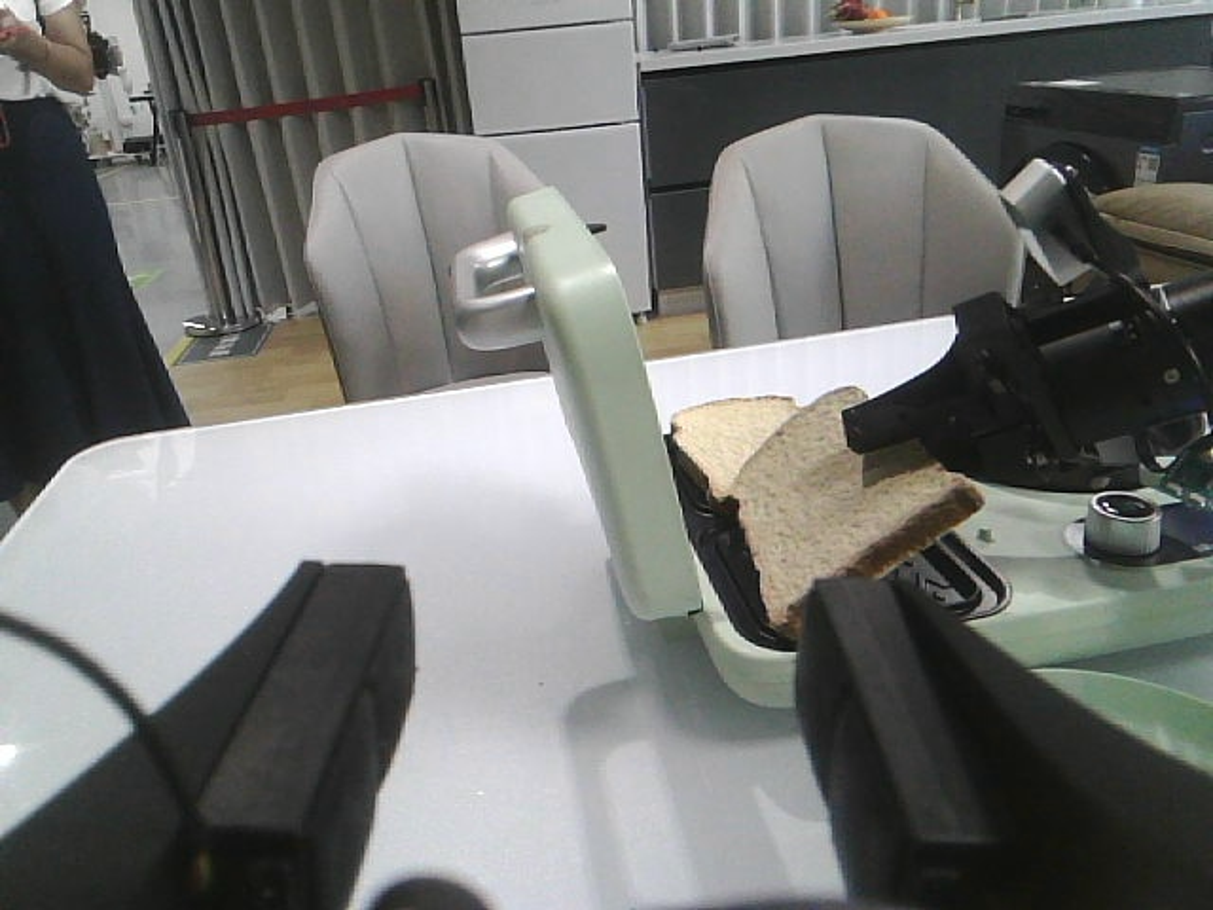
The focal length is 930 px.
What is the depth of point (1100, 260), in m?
0.399
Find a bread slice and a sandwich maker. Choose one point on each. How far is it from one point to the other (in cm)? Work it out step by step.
Bread slice: at (827, 510), depth ~ 44.4 cm
Sandwich maker: at (1013, 573), depth ~ 46.2 cm
Difference in the image plane ~ 10.1 cm
Depth difference = 46.2 - 44.4 = 1.8 cm
Straight-line distance = sqrt(difference in the image plane**2 + depth difference**2) = sqrt(10.1**2 + 1.8**2) = 10.3 cm
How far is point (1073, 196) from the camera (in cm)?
40.2
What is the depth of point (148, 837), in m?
0.065
